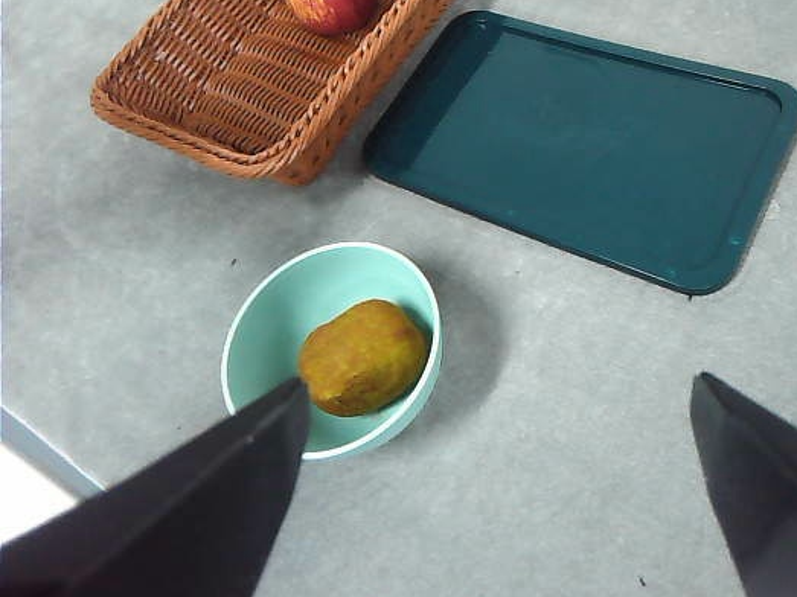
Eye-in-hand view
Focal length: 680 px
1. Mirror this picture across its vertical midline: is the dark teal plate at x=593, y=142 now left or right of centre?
Left.
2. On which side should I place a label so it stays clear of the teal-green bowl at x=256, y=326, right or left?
Right.
